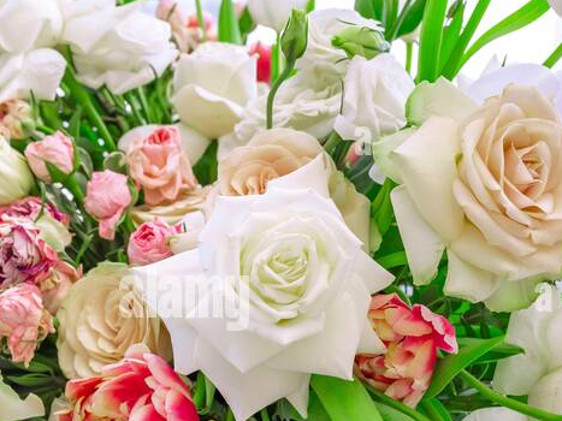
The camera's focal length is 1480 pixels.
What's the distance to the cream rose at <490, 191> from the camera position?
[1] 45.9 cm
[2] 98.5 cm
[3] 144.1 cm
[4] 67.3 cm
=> [4] 67.3 cm
